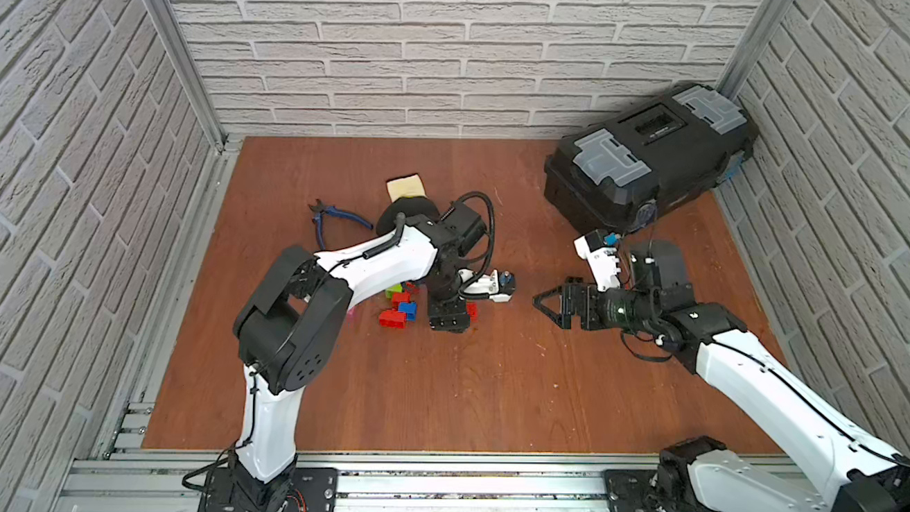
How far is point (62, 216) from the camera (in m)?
0.743
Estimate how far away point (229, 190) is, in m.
1.143
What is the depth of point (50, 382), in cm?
72.4
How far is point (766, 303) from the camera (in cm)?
101.7
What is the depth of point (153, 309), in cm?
99.2
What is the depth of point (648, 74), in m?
1.133
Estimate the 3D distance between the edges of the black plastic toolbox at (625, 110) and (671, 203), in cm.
21.2
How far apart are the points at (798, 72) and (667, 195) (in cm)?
33.0
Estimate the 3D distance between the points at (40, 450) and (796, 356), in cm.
125.9
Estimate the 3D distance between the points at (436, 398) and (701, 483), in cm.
39.8
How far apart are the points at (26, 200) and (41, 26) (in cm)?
24.2
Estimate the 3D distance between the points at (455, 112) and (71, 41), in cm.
75.7
